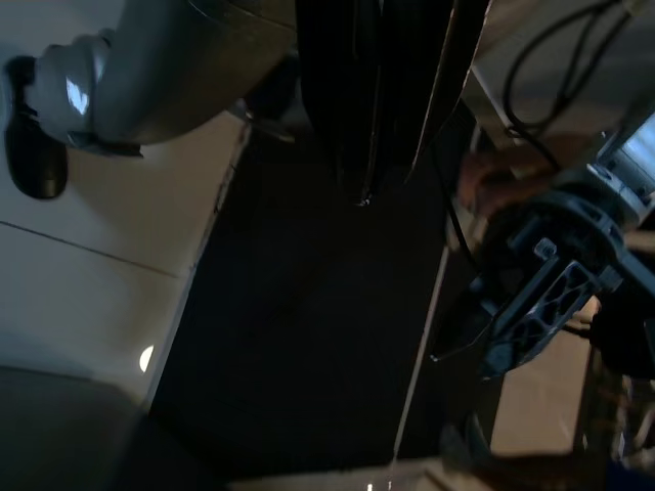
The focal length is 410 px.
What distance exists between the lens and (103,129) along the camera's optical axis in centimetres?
32.2

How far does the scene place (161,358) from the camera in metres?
0.764

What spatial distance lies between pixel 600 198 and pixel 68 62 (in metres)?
0.377

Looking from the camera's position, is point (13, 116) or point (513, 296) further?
point (13, 116)

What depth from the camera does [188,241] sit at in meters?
0.785

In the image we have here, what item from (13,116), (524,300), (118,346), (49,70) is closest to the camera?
(524,300)

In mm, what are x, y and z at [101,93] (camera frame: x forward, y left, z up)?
(292, 164, 115)

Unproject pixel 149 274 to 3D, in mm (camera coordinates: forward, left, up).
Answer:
(749, 331, -42)

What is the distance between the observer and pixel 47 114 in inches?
14.56

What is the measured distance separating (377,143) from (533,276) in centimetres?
15.4

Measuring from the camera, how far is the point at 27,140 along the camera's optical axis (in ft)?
1.794

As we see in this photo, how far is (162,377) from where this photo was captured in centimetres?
76.4

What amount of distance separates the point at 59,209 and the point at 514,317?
67.2 centimetres

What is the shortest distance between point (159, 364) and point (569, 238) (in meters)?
0.743

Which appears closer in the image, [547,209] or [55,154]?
[547,209]

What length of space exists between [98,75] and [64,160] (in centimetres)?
37.5

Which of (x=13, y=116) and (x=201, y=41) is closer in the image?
(x=201, y=41)

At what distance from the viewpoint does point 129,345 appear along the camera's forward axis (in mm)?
735

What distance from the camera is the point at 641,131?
0.738 ft

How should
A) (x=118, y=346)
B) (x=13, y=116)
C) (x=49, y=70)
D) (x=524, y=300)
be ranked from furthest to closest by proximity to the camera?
(x=118, y=346)
(x=13, y=116)
(x=49, y=70)
(x=524, y=300)

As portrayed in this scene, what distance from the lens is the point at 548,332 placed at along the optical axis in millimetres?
195

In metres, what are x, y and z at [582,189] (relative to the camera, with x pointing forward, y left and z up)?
(0.222, -0.140, 0.034)

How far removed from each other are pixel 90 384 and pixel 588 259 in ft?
2.483
